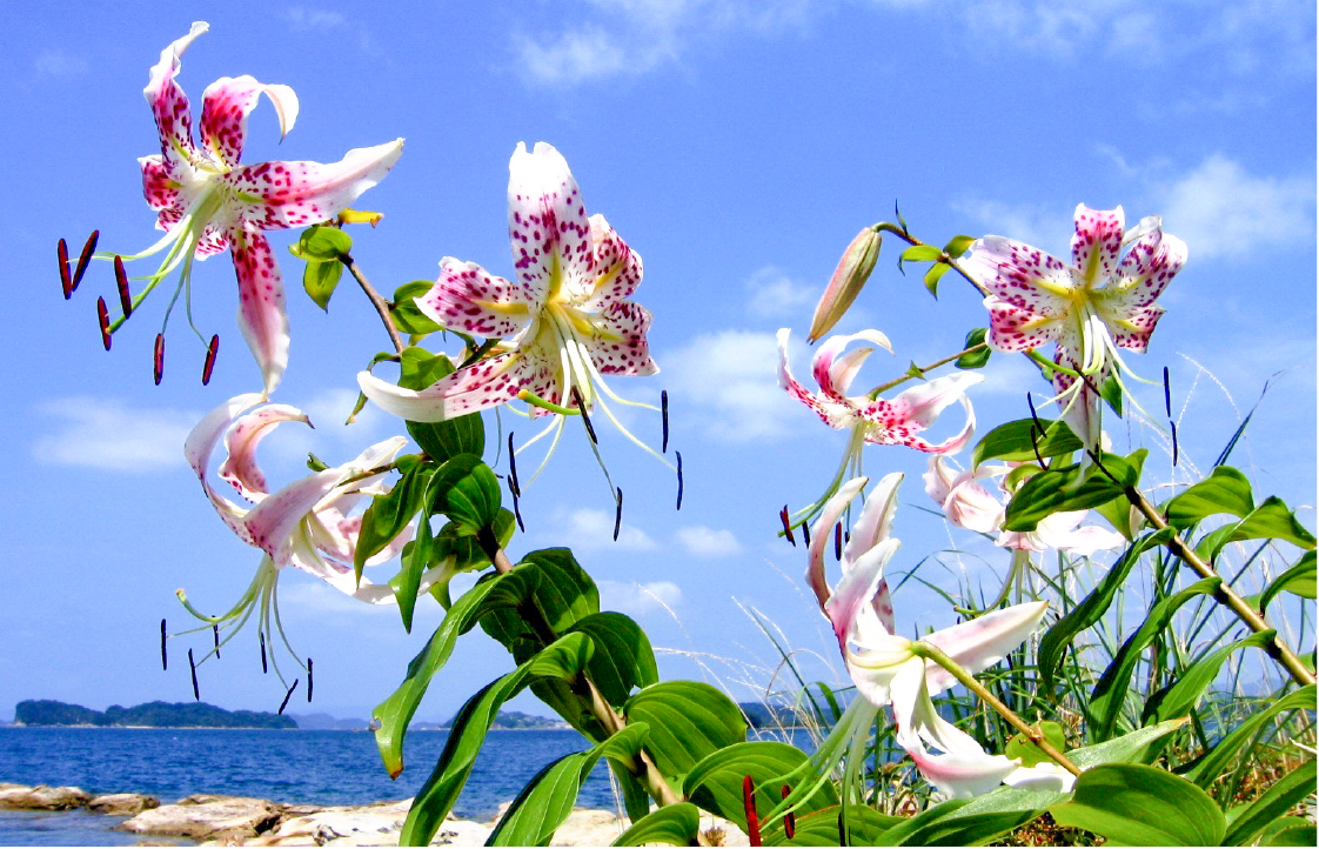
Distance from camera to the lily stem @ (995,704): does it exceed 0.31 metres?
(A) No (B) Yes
(B) Yes
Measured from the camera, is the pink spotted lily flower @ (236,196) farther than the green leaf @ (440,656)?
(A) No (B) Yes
(B) Yes
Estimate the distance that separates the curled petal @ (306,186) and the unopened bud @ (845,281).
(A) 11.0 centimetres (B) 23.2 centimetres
(B) 23.2 centimetres
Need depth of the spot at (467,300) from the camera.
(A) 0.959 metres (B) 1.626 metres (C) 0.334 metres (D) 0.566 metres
(D) 0.566 metres
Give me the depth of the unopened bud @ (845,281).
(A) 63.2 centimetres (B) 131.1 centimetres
(A) 63.2 centimetres
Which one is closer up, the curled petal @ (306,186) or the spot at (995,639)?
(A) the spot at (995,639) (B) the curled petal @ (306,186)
(A) the spot at (995,639)
